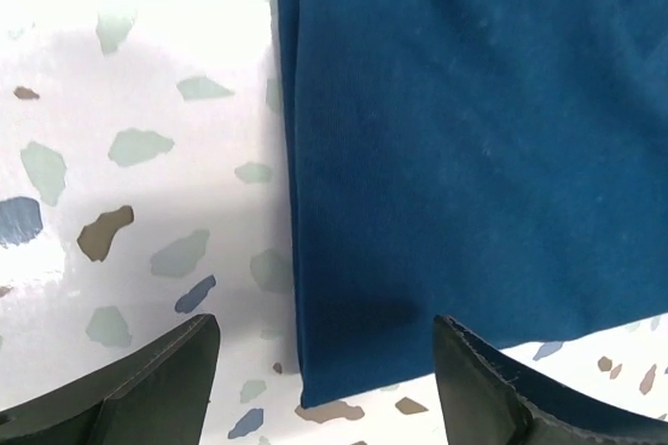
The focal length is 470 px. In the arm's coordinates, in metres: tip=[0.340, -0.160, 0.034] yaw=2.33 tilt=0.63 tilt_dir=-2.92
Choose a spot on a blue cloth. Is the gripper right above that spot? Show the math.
Blue cloth: pixel (506, 119)
Going straight down, the gripper lands at: (310, 306)
Gap right in the picture ≈ 0.073 m
Gap up in the picture ≈ 0.061 m
Picture right, in the arm's axes = (cos(yaw), sin(yaw)) = (cos(2.33), sin(2.33)) = (-0.688, 0.725)
Picture up, in the arm's axes = (-sin(yaw), cos(yaw)) = (-0.725, -0.688)
Move = gap right * picture right + gap up * picture up = 0.073 * (-0.688, 0.725) + 0.061 * (-0.725, -0.688) = (-0.094, 0.011) m
New position = tip + move = (0.340, -0.160) + (-0.094, 0.011) = (0.246, -0.149) m
Distance to move = sqrt((-0.094)^2 + 0.011^2) = 0.095 m
Lined up (within 0.02 m)? 0.095 >= 0.02, so no
